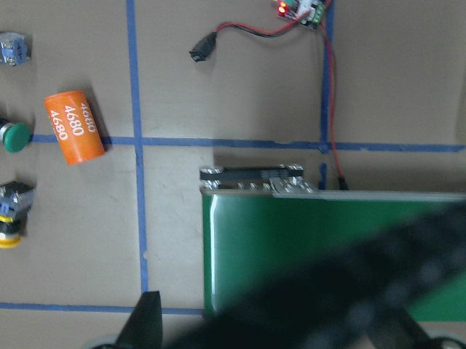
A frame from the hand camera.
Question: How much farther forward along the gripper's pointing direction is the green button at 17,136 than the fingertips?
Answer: Roughly 25.4 centimeters.

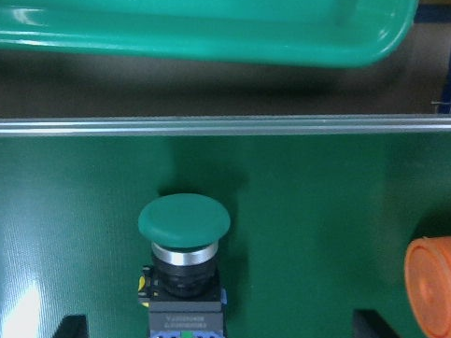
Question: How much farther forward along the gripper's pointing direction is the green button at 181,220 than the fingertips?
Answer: Roughly 3.0 centimeters.

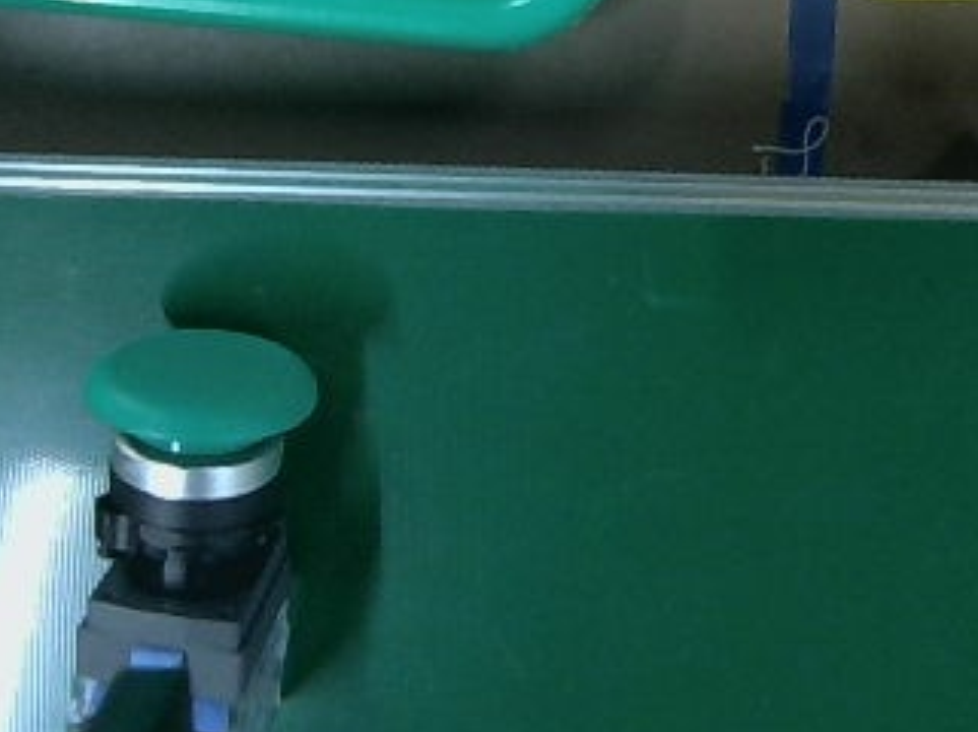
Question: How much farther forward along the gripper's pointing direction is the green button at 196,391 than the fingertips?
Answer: Roughly 7.9 centimeters.

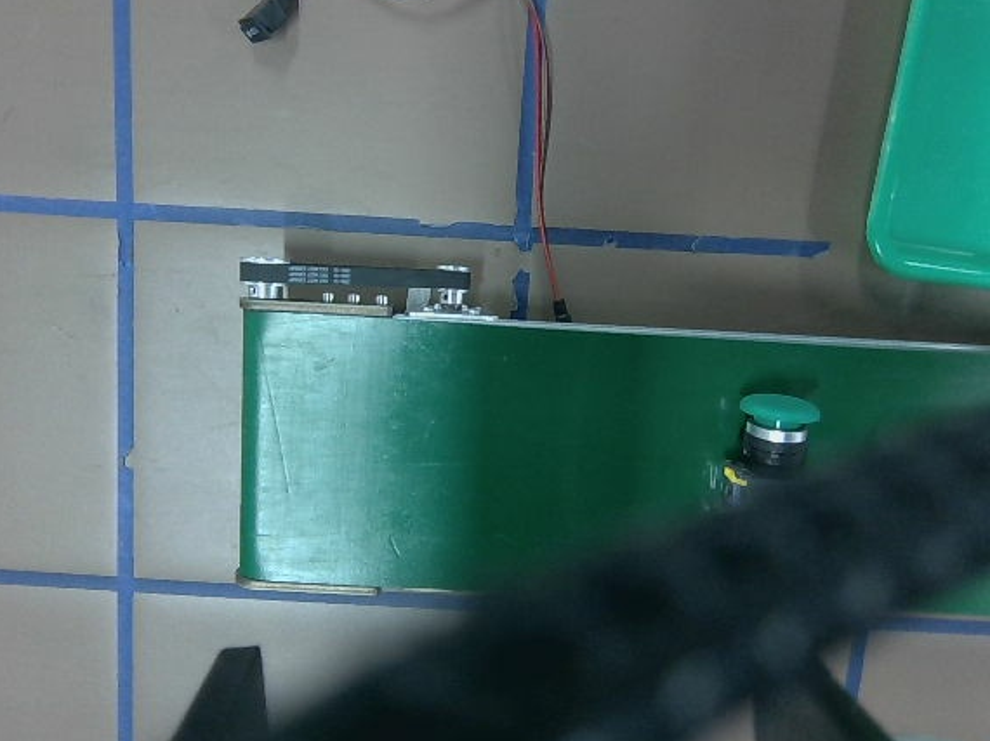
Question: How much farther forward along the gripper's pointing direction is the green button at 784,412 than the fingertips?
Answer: Roughly 25.5 centimeters.

